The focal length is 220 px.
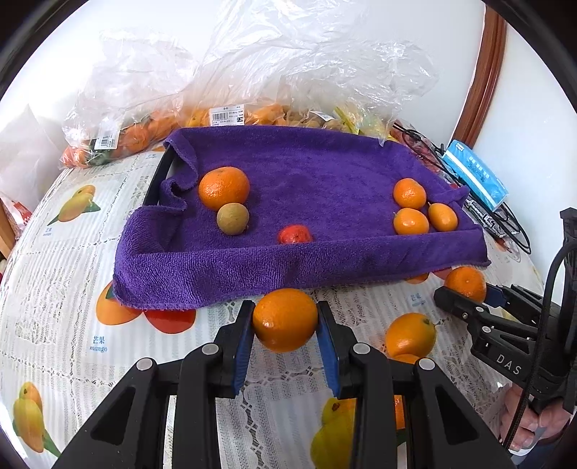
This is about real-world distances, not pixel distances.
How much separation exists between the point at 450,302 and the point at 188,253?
0.189 meters

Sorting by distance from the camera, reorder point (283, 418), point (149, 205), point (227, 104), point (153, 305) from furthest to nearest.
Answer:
1. point (227, 104)
2. point (149, 205)
3. point (153, 305)
4. point (283, 418)

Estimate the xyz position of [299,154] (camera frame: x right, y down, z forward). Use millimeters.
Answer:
(19, -127, 274)

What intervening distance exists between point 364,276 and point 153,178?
0.185m

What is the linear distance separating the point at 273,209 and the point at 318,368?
0.133 meters

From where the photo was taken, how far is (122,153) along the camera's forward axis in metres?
0.231

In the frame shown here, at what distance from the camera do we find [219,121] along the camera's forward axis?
0.940 feet

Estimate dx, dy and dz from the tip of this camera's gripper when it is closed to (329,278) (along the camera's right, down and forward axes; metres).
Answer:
(0.028, -0.017, 0.010)

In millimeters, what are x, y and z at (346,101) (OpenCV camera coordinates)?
(91, -223, 269)

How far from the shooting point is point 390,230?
202 mm

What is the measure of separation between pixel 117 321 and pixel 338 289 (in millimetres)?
158

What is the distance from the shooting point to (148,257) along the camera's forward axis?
105 mm

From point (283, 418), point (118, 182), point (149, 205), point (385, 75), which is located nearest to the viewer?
point (283, 418)

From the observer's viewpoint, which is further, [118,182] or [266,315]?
[118,182]

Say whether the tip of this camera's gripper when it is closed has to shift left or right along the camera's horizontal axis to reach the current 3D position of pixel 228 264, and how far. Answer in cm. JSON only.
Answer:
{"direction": "left", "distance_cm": 3.0}

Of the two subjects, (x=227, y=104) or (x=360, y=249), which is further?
(x=227, y=104)

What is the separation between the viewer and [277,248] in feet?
0.405

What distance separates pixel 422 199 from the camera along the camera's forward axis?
0.703ft

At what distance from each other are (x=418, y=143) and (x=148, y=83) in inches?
17.26

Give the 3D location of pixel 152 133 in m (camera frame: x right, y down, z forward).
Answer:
(-0.203, -0.178, 0.259)

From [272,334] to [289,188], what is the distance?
156 millimetres

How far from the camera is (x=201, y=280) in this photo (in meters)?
0.113

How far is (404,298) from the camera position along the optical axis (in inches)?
6.22

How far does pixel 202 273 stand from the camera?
112 millimetres

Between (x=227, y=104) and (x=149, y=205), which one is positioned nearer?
(x=149, y=205)

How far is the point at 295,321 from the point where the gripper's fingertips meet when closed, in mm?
34

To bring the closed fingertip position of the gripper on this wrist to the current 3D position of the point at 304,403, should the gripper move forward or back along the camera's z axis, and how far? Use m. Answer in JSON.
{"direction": "back", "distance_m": 0.027}
